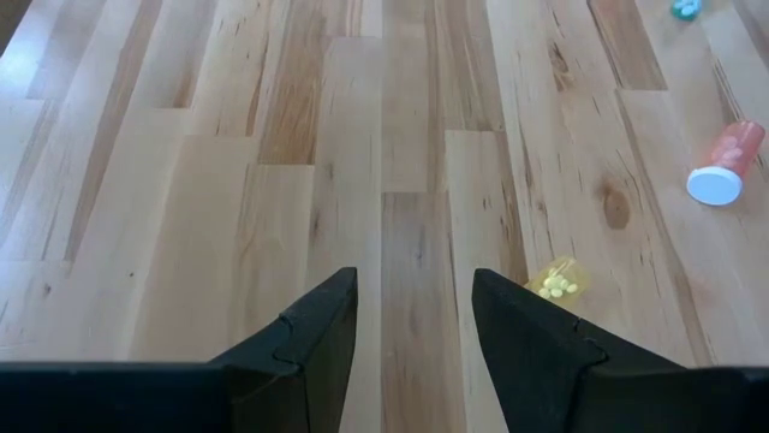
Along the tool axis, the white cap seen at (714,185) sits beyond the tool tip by 14.2 centimeters.
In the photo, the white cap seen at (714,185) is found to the right of the gripper.
